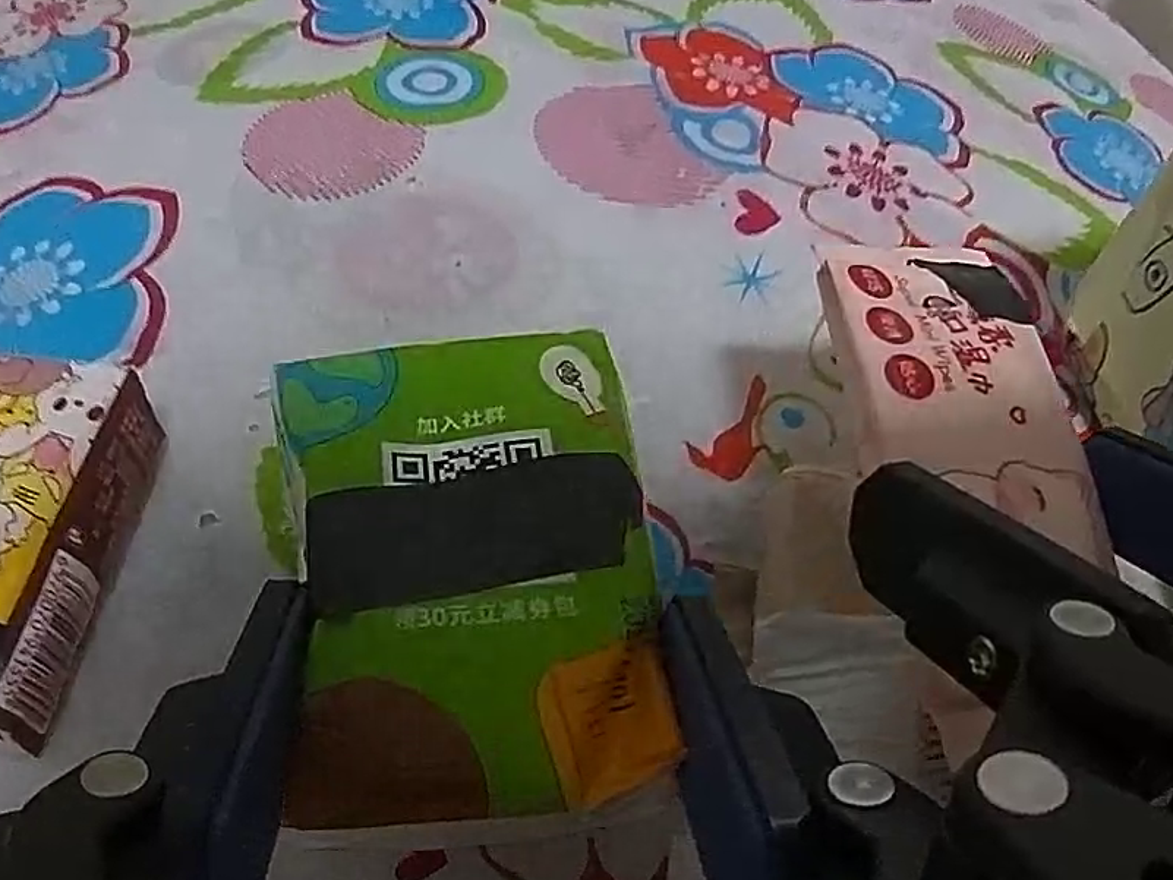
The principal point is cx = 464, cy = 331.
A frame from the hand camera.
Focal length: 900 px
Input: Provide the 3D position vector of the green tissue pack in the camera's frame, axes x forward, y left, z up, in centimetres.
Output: (11.0, 0.1, -2.4)
